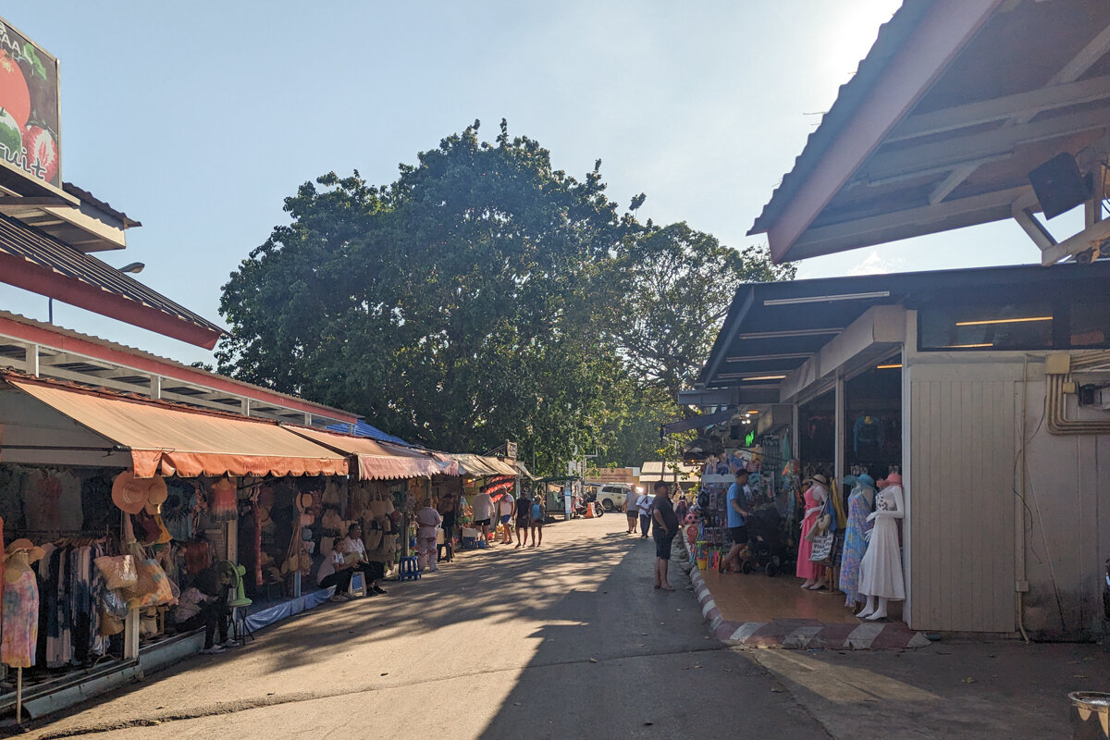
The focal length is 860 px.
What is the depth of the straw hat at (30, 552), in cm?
695.3
